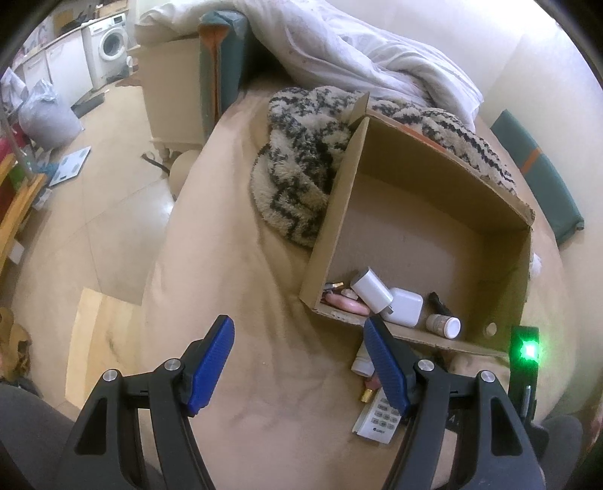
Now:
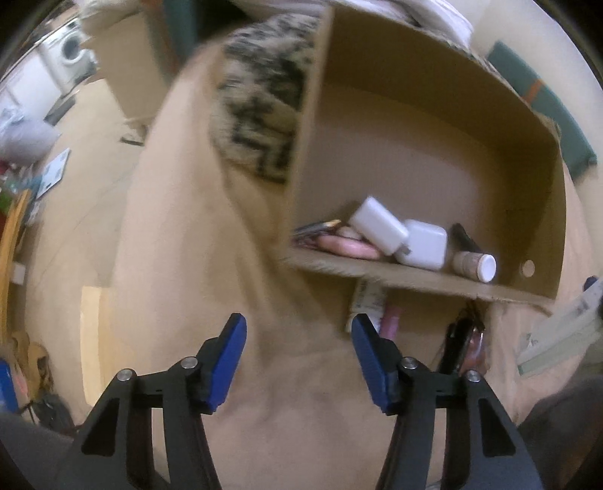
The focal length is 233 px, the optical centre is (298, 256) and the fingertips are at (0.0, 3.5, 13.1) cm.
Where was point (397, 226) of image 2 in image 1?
[385, 292]
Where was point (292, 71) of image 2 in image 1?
[324, 154]
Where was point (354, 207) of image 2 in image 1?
[355, 275]
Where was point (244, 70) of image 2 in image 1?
[288, 147]
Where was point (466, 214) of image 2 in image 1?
[442, 284]
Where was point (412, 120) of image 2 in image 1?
[411, 207]
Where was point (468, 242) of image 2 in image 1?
[440, 307]
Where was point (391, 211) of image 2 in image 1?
[382, 281]
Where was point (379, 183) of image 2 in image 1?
[376, 257]
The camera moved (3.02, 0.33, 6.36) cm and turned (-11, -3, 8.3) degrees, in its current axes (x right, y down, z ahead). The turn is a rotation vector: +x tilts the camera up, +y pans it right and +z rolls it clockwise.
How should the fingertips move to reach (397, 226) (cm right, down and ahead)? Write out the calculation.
Same point in image 1: (385, 292)
Lens distortion: small
With the camera's turn undone = (385, 292) rotated by (11, 3, -8.3) degrees = (400, 233)
Disparity in y = 233 - 226 = 7 px, too small to triangulate
Depth ≈ 16.1 cm
Right of the camera ≈ 7.3 cm
Down from the camera ≈ -2.2 cm
Offset = (right, down, depth) - fingertips = (7.3, -2.2, 16.1) - (0.0, 3.5, 13.1) = (7.3, -5.7, 3.0) cm
If I closed now, would that point be between the fingertips? no
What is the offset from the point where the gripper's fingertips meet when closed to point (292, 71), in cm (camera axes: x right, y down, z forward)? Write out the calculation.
Same point in image 1: (324, 154)
Lens distortion: too large to triangulate
Depth ≈ 18.4 cm
Right of the camera ≈ -0.7 cm
Down from the camera ≈ -19.1 cm
Offset = (right, down, depth) - fingertips = (-0.7, -19.1, 18.4) - (0.0, 3.5, 13.1) = (-0.7, -22.6, 5.3) cm
If I closed now, would that point be between the fingertips? no
